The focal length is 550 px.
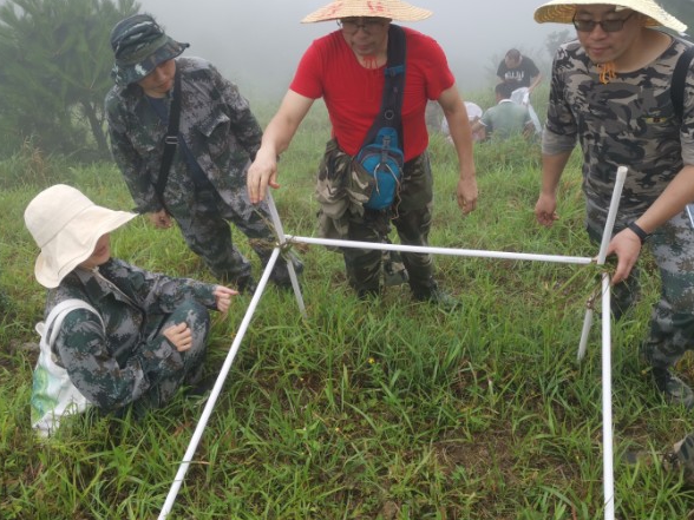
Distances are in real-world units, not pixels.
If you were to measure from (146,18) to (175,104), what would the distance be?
0.43 meters

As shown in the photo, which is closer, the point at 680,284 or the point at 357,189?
the point at 680,284

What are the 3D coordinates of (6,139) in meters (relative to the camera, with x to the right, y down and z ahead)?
(-4.29, -1.52, 6.95)

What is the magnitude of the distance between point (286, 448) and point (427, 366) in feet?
2.52

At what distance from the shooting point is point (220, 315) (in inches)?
121

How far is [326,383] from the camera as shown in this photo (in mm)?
2600

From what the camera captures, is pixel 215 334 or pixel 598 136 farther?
pixel 215 334

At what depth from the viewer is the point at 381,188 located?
2.70 m

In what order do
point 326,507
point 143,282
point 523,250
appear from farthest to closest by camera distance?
point 523,250 → point 143,282 → point 326,507

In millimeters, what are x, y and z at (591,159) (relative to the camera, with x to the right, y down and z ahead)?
(1097, -450, 2481)

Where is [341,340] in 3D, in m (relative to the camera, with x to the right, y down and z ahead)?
(-0.03, 0.40, 2.80)

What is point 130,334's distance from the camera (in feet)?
8.01

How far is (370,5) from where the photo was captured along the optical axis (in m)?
2.25

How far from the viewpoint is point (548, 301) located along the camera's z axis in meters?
3.41

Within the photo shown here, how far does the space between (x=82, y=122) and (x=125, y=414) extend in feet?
20.6

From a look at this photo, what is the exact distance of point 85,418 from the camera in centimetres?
237

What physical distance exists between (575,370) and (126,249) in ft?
10.6

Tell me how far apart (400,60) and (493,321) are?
1.42 metres

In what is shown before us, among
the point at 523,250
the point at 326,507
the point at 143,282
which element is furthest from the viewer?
the point at 523,250

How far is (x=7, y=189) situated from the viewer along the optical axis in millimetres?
6348

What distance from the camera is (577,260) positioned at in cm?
215

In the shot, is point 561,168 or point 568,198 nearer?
point 561,168

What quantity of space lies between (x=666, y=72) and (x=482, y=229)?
2509mm
